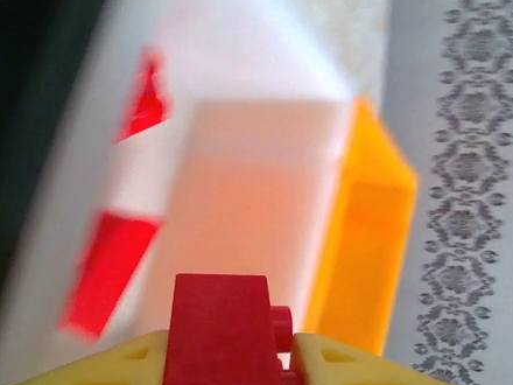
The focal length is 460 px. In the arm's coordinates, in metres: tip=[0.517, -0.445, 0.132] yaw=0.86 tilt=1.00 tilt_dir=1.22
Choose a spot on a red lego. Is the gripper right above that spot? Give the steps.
Red lego: at (219, 372)
Going straight down, the gripper lands at: (137, 319)
Offset right in the picture ≈ -0.019 m (measured in the arm's xy plane; from this camera angle, the point appears right of the landing spot)
Offset up in the picture ≈ 0.008 m (measured in the arm's xy plane; from this camera angle, the point appears below the landing spot)
Picture right, in the arm's axes = (cos(yaw), sin(yaw)) = (cos(0.86), sin(0.86)) = (0.652, 0.758)
Picture up, in the arm's axes = (-sin(yaw), cos(yaw)) = (-0.758, 0.652)
Move = offset right × picture right + offset up × picture up = -0.019 × (0.652, 0.758) + 0.008 × (-0.758, 0.652) = (-0.018, -0.009) m
New position = tip + move = (0.517, -0.445) + (-0.018, -0.009) = (0.499, -0.454) m
Distance to move = √((-0.018)² + (-0.009)²) = 0.02012 m
Lined up (within 0.02 m)? 0.02012 ≥ 0.02, so no
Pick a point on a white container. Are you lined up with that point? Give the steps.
White container: at (253, 197)
Going straight down, the gripper lands at: (137, 319)
Offset right in the picture ≈ 0.095 m
Offset up in the picture ≈ 0.014 m
Picture right, in the arm's axes = (cos(yaw), sin(yaw)) = (cos(0.86), sin(0.86)) = (0.652, 0.758)
Picture up, in the arm's axes = (-sin(yaw), cos(yaw)) = (-0.758, 0.652)
Move = offset right × picture right + offset up × picture up = 0.095 × (0.652, 0.758) + 0.014 × (-0.758, 0.652) = (0.051, 0.081) m
New position = tip + move = (0.517, -0.445) + (0.051, 0.081) = (0.568, -0.364) m
Distance to move = √(0.051² + 0.081²) = 0.096 m
Lined up (within 0.02 m)? 0.096 ≥ 0.02, so no
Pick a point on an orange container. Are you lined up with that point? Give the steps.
Orange container: at (370, 243)
Going straight down, the gripper lands at: (137, 319)
Offset right in the picture ≈ 0.209 m
Offset up in the picture ≈ -0.030 m (measured in the arm's xy plane; from this camera angle, the point appears above the landing spot)
Picture right, in the arm's axes = (cos(yaw), sin(yaw)) = (cos(0.86), sin(0.86)) = (0.652, 0.758)
Picture up, in the arm's axes = (-sin(yaw), cos(yaw)) = (-0.758, 0.652)
Move = offset right × picture right + offset up × picture up = 0.209 × (0.652, 0.758) + (-0.030) × (-0.758, 0.652) = (0.159, 0.139) m
New position = tip + move = (0.517, -0.445) + (0.159, 0.139) = (0.676, -0.306) m
Distance to move = √(0.159² + 0.139²) = 0.211 m
Lined up (within 0.02 m)? 0.211 ≥ 0.02, so no
